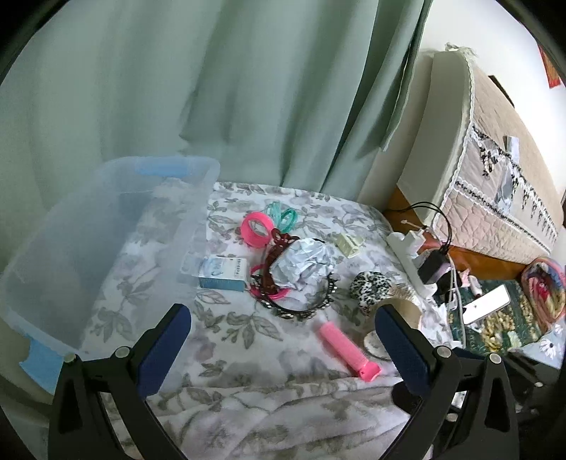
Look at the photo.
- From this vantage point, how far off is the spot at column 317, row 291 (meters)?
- 0.350 m.
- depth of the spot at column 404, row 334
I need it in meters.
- 0.076 m.
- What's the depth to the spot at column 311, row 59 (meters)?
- 0.352 m.
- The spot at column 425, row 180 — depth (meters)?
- 0.429 m.
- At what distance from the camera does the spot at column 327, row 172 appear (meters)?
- 0.541 m.
